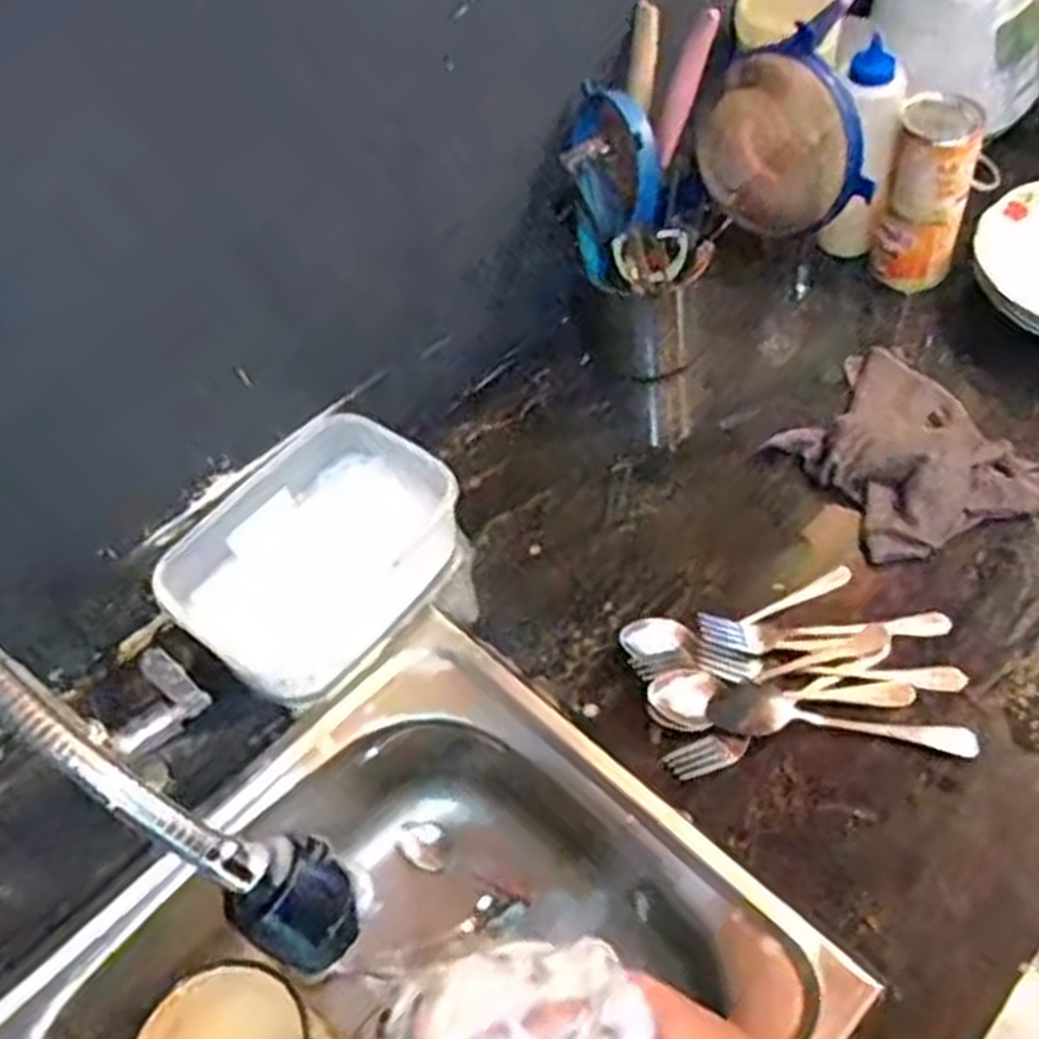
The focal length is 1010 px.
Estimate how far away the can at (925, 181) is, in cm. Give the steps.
Edge pixels: (959, 96), (912, 295)
Physical span ≈ 18.2 cm
Apparent span = √((959 − 912)² + (295 − 96)²) = 204 px
Distance from the camera = focal length × physical span / apparent span = 1010 × 18.2 / 204 = 90.1 cm
